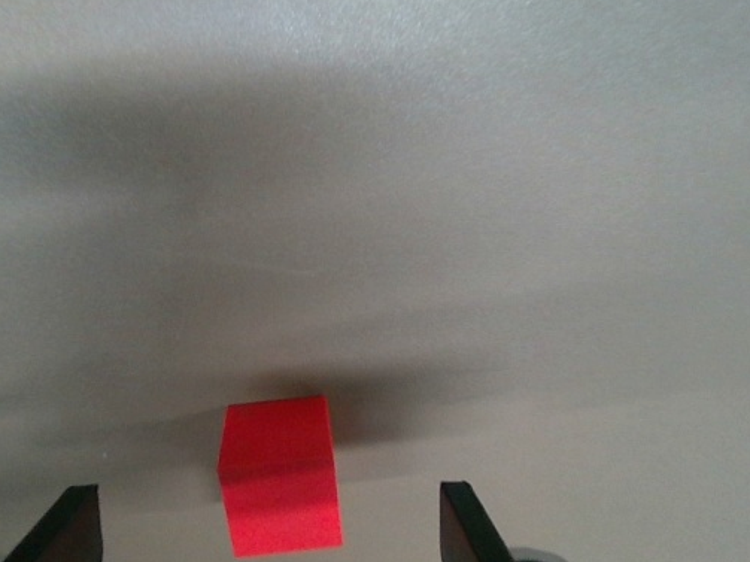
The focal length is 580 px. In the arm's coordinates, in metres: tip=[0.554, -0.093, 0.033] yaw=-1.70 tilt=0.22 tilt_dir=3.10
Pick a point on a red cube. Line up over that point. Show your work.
Red cube: at (279, 476)
Where the gripper would land: (271, 473)
Offset right in the image: about 0.003 m
Offset up in the image: about -0.001 m
Image right, in the arm's axes = (cos(yaw), sin(yaw)) = (cos(-1.70), sin(-1.70)) = (-0.129, -0.992)
Image up, in the arm's axes = (-sin(yaw), cos(yaw)) = (0.992, -0.129)
Move = offset right * image right + offset up * image up = 0.003 * (-0.129, -0.992) + (-0.001) * (0.992, -0.129) = (-0.001, -0.003) m
Goal = tip + move = (0.554, -0.093) + (-0.001, -0.003) = (0.553, -0.096) m
Distance to move = sqrt((-0.001)^2 + (-0.003)^2) = 0.003 m
Lined up before the move (within 0.02 m)? 0.003 < 0.02, so yes
